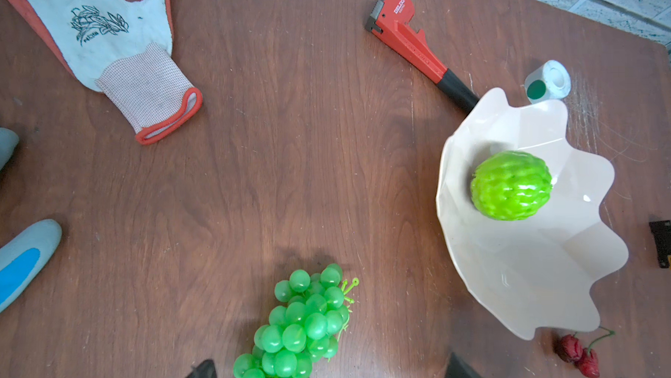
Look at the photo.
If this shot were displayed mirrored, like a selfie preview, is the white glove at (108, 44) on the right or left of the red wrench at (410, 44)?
Right.
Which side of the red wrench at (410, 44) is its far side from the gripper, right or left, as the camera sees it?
Right.
